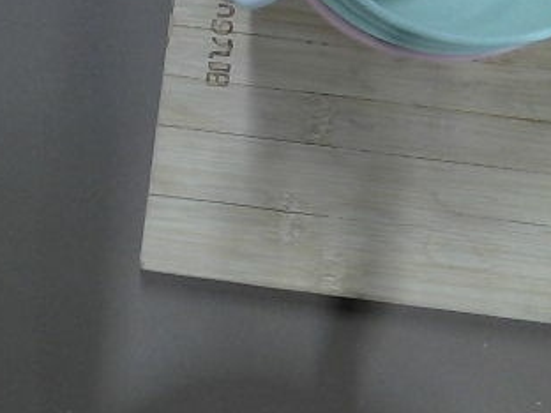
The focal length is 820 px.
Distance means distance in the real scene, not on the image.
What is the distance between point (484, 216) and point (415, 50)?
10.7 cm

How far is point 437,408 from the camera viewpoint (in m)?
0.379

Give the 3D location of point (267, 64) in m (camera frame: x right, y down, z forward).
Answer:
(-0.004, -0.063, 0.364)

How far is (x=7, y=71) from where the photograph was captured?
1.181 ft

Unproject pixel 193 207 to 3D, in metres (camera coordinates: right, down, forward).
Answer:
(-0.037, 0.000, 0.362)

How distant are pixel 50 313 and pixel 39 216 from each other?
4.4 cm

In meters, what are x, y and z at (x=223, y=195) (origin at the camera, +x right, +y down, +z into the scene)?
(-0.023, -0.005, 0.363)

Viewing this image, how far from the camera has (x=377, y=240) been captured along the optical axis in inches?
14.57

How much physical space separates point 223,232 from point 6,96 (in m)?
0.117

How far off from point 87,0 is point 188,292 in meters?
0.141

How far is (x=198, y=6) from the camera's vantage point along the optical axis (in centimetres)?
36.1

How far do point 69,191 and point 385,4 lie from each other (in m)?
0.161

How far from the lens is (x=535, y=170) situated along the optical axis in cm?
37.7

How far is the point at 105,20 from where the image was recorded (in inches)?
14.32

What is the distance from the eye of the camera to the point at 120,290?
1.200 feet

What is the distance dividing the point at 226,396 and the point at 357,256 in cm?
8.6

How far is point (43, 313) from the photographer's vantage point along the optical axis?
0.363m

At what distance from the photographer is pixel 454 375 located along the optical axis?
0.380 metres
